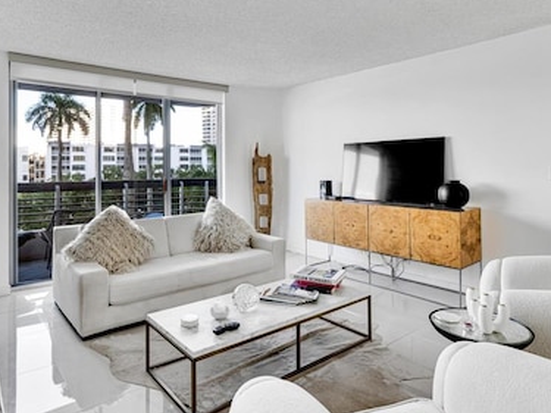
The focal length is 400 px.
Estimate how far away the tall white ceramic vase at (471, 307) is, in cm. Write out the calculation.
Opposite edges: (471, 287), (473, 326)
Real span: about 17.4 cm
Span in pixels = sqrt((473 - 471)^2 + (326 - 287)^2) = 39 px
Depth = focal length * real span / span in pixels = 400 * 17.4 / 39 = 178.5 cm
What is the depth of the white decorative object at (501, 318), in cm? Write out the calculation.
Opposite edges: (504, 302), (491, 334)
Real span: about 14.1 cm
Span in pixels = sqrt((504 - 491)^2 + (334 - 302)^2) = 35 px
Depth = focal length * real span / span in pixels = 400 * 14.1 / 35 = 161.1 cm
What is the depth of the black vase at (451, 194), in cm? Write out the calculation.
Opposite edges: (436, 194), (470, 194)
Real span: about 30.2 cm
Span in pixels = 470 - 436 = 34 px
Depth = focal length * real span / span in pixels = 400 * 30.2 / 34 = 355.3 cm
